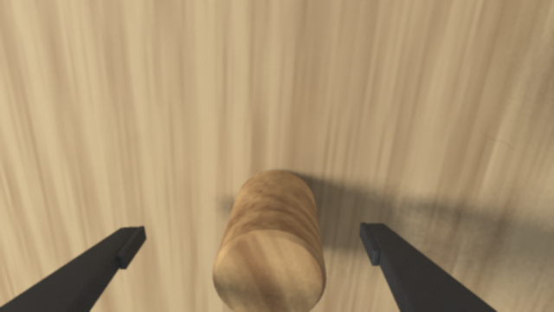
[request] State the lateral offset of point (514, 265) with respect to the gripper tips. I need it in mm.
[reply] Around 116 millimeters to the right.
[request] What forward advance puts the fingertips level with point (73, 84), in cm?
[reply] 3.3 centimeters in the pointing direction.
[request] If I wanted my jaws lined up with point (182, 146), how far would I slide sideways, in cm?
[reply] 3.1 centimeters to the left to line up with point (182, 146).
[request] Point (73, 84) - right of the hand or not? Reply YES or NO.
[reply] NO
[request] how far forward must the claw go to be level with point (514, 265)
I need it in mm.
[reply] Around 27 millimeters to go.
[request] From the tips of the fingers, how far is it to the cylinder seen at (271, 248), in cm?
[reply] It measures 1.9 centimeters.
